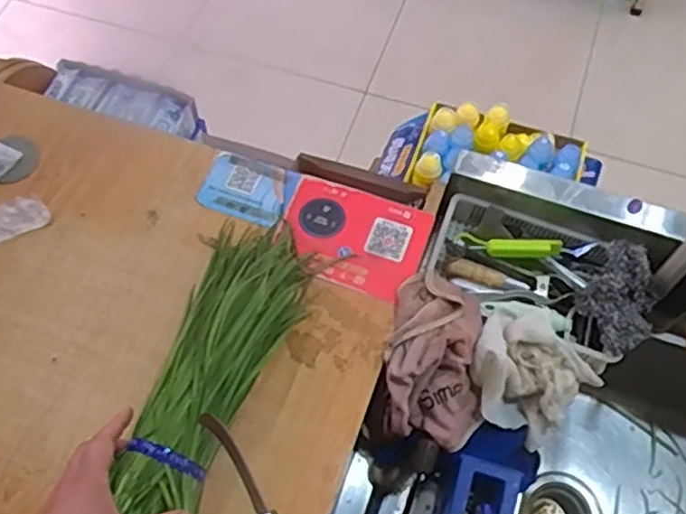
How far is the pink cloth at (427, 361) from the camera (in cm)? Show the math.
Endpoints: (434, 271), (432, 438)
Real size ~ 17.1 cm
Apparent size = sqrt((434 - 432)**2 + (438 - 271)**2) = 167 px
Focal length ~ 670 px
Depth = focal length * real size / apparent size = 670 * 17.1 / 167 = 68.6 cm
